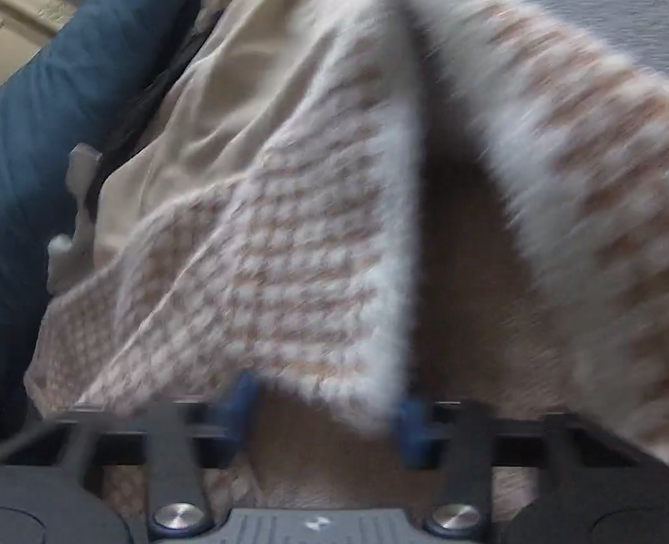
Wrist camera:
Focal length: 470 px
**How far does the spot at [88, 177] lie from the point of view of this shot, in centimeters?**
43.9 centimeters.

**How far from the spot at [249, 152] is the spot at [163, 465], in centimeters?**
22.0 centimeters.

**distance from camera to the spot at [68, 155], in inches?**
25.0 inches.

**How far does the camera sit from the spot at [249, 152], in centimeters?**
26.8 centimeters.

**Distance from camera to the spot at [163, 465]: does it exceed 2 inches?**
Yes.

